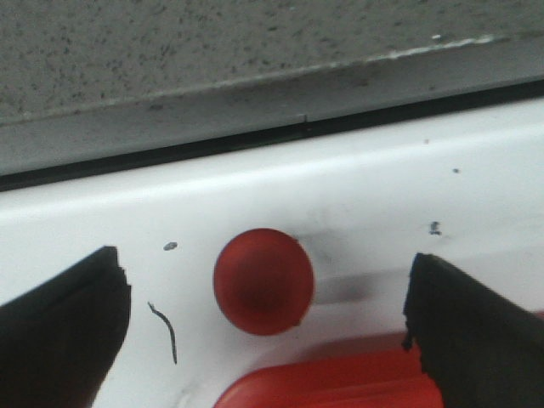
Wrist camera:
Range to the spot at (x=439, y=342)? 8.8cm
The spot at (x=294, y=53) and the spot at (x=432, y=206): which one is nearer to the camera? the spot at (x=294, y=53)
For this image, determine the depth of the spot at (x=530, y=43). 16.1cm
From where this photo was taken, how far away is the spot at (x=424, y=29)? 15.8cm
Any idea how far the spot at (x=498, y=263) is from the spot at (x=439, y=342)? 15.8cm
